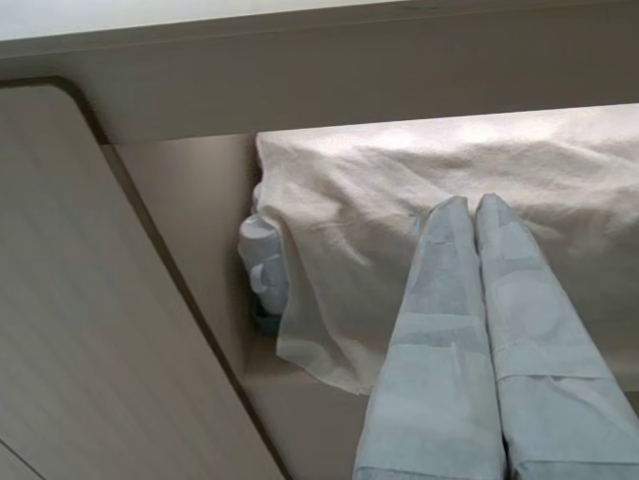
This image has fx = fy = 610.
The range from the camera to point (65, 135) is 574 mm.
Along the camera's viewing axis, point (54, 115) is 561 mm out.
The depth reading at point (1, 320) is 783 mm.
